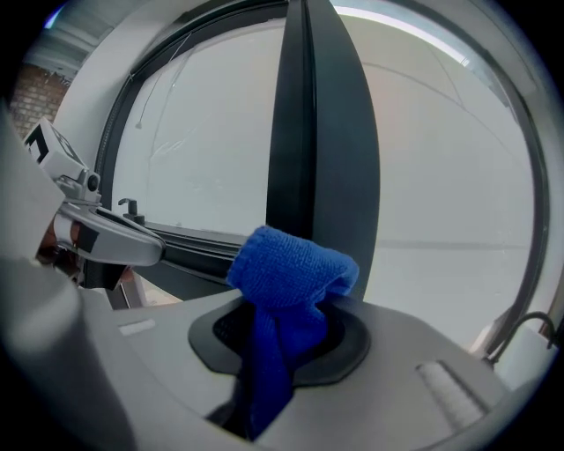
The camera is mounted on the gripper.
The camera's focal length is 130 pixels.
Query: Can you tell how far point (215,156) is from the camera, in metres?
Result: around 0.229 metres
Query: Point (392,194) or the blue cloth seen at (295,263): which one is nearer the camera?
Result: the blue cloth seen at (295,263)
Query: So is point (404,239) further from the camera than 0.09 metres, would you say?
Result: yep
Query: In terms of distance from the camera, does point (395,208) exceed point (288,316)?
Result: yep
